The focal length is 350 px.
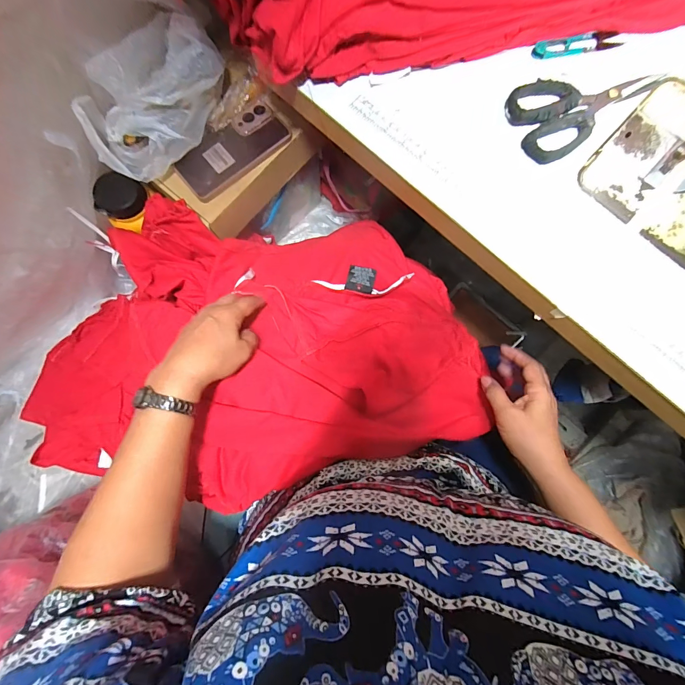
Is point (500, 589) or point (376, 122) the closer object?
point (500, 589)

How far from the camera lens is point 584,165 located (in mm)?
371

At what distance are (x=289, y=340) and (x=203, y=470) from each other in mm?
176

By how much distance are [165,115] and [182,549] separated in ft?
1.920

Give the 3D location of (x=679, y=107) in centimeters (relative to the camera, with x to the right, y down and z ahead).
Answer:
(36.6, -25.5, 37.6)

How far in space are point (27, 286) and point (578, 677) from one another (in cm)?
82.5

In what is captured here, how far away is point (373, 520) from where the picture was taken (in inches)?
8.95

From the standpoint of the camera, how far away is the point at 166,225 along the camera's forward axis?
1.589ft

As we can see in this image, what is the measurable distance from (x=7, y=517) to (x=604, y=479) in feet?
4.312

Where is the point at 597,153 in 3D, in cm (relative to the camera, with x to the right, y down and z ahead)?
(27.3, -20.3, 37.2)

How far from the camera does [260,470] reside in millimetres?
373

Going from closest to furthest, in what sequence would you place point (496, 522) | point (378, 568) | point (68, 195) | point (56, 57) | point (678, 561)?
1. point (378, 568)
2. point (496, 522)
3. point (56, 57)
4. point (68, 195)
5. point (678, 561)

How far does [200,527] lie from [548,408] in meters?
0.489

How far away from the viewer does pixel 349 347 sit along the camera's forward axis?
1.358 feet

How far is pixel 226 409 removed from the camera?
39.8cm

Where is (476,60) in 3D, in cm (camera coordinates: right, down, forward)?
(15.2, -31.8, 39.1)

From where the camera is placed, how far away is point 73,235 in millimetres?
563

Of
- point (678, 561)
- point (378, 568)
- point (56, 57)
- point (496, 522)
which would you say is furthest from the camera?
point (678, 561)

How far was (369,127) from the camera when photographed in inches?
15.18

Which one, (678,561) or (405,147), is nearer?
(405,147)

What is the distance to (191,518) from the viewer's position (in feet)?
1.646

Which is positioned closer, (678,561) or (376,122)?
(376,122)

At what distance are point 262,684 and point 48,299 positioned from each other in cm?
73.9
